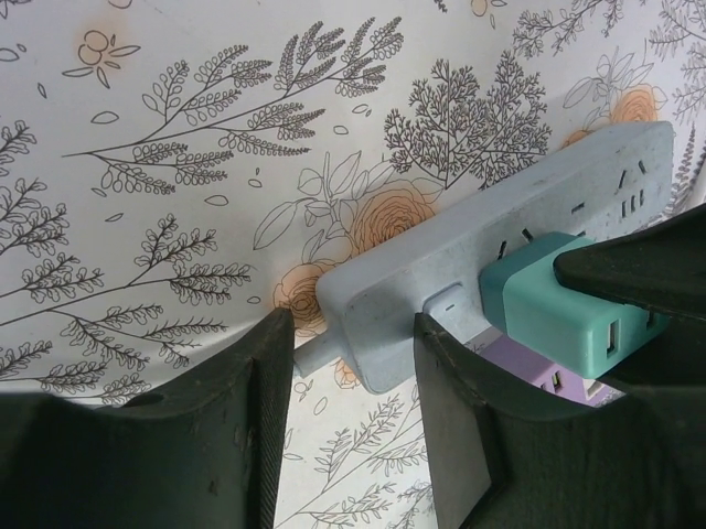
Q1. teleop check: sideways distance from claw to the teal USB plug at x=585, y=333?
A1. Right: 6.6 centimetres.

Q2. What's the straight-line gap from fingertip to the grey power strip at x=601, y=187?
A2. Approximately 11.8 centimetres.

